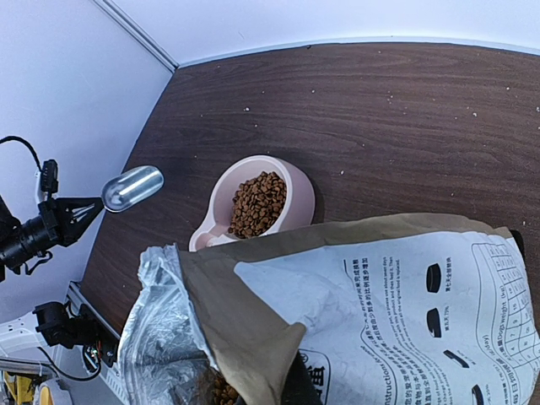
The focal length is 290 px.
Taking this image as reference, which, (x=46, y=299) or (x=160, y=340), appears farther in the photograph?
(x=46, y=299)

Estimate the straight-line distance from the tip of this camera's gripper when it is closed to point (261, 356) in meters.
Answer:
0.019

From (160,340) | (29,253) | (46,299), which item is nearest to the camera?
(160,340)

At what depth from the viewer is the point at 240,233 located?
409 mm

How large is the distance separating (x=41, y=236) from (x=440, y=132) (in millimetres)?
618

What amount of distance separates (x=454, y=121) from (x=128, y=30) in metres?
0.843

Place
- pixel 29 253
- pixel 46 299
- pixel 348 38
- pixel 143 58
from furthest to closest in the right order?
1. pixel 143 58
2. pixel 46 299
3. pixel 348 38
4. pixel 29 253

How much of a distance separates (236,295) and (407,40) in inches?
21.40

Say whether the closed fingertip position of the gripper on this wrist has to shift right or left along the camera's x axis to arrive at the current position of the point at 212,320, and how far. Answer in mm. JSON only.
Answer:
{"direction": "left", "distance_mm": 23}

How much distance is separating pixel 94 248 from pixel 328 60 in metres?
0.717

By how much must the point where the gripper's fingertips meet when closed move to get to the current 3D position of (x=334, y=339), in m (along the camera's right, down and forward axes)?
(0.025, 0.006, 0.020)

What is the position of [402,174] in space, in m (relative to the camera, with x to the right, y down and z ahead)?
(0.174, -0.036, 0.363)

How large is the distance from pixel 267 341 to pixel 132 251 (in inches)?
22.34

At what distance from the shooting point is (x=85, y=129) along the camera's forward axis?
2.090 ft

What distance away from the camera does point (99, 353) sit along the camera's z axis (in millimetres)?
485

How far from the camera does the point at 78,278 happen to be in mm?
670

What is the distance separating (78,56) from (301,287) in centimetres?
80.8

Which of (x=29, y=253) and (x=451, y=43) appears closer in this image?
(x=29, y=253)

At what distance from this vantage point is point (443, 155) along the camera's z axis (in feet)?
1.125

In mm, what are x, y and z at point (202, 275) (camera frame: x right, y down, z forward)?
(-30, 31, 114)

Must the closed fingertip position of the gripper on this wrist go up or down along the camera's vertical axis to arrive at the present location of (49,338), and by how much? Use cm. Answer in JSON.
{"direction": "down", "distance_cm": 21.4}

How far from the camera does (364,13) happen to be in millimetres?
444

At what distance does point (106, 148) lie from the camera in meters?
0.701

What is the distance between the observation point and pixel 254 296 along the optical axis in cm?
11.3

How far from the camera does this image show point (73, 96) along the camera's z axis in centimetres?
58.8

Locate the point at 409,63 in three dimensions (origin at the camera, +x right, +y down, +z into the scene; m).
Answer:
(0.235, -0.238, 0.419)

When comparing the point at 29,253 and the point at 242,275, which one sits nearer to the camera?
the point at 242,275
